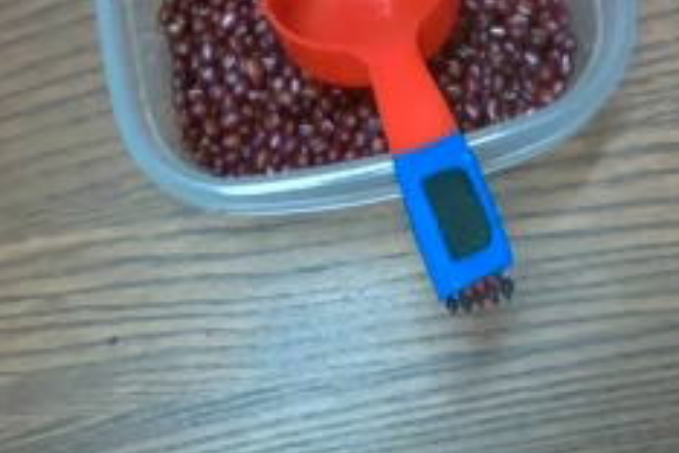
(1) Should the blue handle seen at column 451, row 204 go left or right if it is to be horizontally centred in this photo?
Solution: Left.
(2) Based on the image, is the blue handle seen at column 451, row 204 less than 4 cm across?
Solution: Yes.
